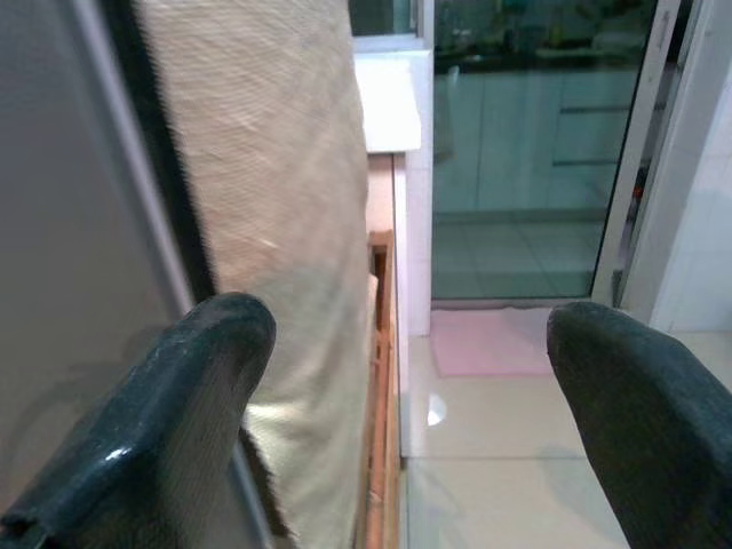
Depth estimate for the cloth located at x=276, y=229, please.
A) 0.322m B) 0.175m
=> B)
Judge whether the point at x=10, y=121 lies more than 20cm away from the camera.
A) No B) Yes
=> A)
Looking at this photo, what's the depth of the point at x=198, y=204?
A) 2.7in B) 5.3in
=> B)
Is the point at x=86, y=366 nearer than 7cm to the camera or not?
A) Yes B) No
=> B)
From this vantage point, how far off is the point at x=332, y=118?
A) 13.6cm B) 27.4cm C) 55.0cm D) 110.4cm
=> B)
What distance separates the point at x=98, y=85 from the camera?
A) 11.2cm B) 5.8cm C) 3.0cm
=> A)
